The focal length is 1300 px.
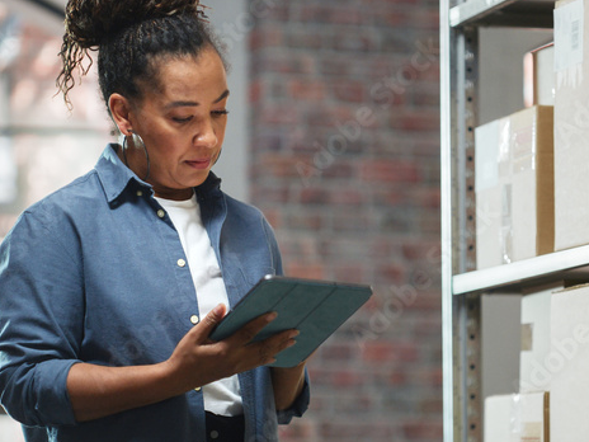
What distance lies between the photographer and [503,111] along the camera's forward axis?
484 centimetres

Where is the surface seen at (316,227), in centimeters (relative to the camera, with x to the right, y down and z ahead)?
(8, 2, 445)

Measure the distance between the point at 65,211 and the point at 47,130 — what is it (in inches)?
190

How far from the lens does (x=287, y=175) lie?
442 centimetres

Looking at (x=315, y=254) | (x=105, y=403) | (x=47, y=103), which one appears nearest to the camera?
(x=105, y=403)

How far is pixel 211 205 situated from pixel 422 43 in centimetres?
312

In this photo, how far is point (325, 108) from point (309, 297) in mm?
3136

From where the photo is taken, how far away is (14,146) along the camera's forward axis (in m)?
8.81

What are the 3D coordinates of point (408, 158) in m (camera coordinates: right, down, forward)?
(0.40, -0.22, 4.60)

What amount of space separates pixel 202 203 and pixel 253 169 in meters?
2.81

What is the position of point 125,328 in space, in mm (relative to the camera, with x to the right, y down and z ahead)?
(-195, 124, 1499)

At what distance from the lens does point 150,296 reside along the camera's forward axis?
151 centimetres

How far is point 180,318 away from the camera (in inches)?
59.8

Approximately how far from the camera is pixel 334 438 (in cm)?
437

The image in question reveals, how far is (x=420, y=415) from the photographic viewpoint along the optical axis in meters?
4.50

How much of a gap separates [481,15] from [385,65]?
236cm

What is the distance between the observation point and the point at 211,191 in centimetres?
164

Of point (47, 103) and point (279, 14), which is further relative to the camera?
point (47, 103)

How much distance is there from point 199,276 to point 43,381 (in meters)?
0.25

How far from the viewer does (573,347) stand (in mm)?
1939

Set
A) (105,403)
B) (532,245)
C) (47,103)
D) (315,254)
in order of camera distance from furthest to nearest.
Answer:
(47,103) > (315,254) > (532,245) > (105,403)

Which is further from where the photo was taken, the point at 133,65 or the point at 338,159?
the point at 338,159
